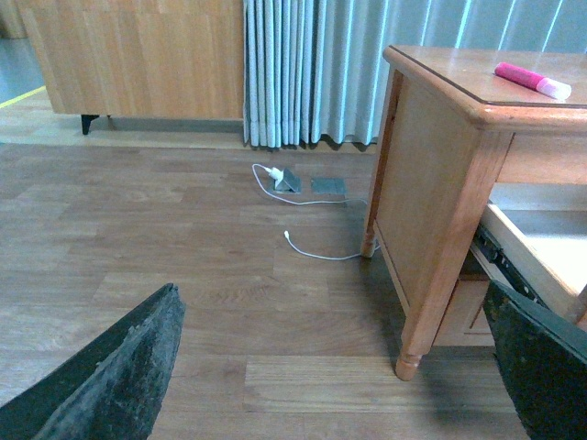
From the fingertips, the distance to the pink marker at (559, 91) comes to 0.425 meters.
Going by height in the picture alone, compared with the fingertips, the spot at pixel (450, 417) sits lower.
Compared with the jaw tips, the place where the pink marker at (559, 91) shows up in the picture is higher.
